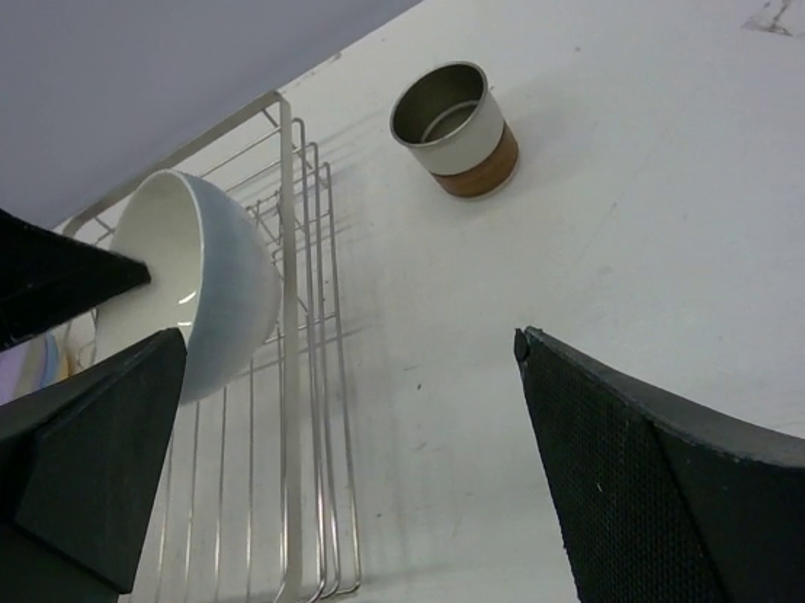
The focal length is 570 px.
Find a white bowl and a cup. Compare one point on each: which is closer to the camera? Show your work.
White bowl: at (215, 289), depth ~ 23.7 cm
Cup: at (445, 105), depth ~ 45.1 cm
Comparison: 23.7 < 45.1
Closer to the camera: white bowl
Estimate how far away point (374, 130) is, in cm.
57.4
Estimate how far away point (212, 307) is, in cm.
23.7
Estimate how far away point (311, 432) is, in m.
0.439
